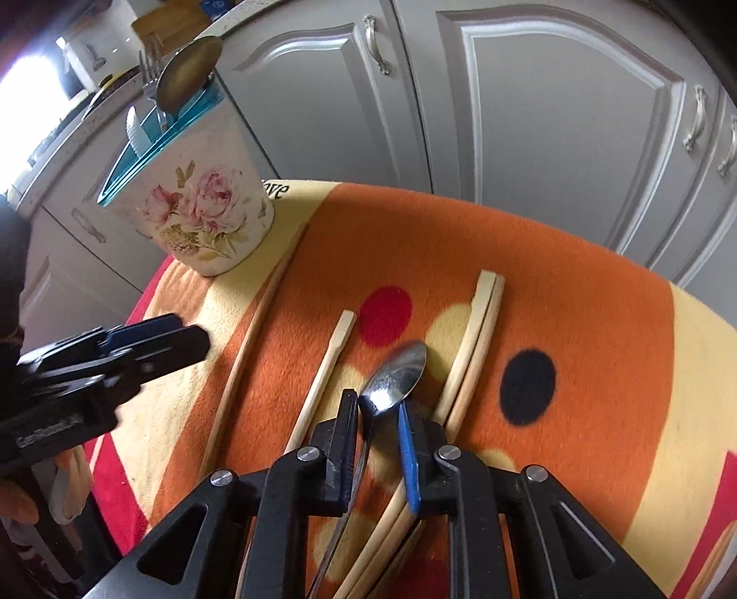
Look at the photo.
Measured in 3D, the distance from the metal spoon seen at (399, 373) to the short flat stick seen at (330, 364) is 3.9cm.
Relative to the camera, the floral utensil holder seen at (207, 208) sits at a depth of 14.9cm.
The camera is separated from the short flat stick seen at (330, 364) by 14.1cm.
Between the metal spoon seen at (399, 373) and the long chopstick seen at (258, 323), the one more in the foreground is the metal spoon.
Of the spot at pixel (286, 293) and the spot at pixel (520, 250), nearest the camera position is the spot at pixel (520, 250).
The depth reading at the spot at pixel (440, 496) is 6.4cm.
